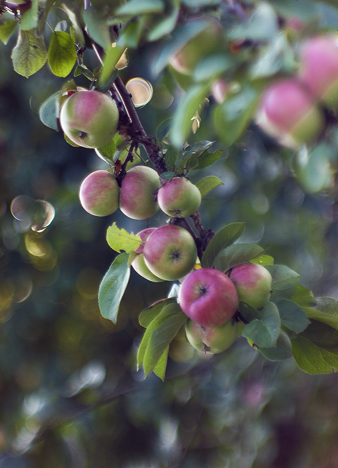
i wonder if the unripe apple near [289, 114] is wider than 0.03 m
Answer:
yes
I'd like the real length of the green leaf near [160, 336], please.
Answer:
0.076 m
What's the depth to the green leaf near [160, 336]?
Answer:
0.534 m
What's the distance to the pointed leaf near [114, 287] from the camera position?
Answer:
0.534 m
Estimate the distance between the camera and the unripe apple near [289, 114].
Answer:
0.351 m
